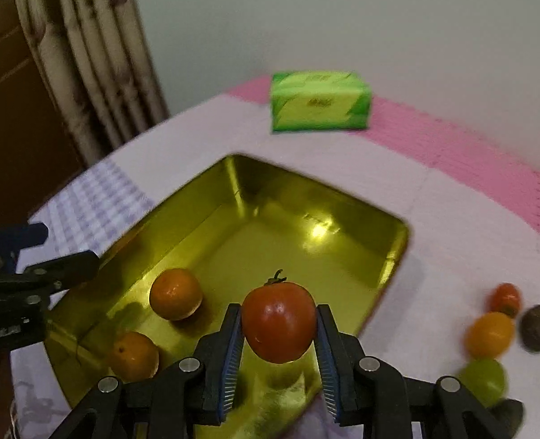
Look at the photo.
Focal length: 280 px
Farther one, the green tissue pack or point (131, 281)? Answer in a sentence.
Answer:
Looking at the green tissue pack and point (131, 281), the one further back is the green tissue pack.
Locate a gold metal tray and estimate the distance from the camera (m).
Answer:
(392, 260), 0.192 meters
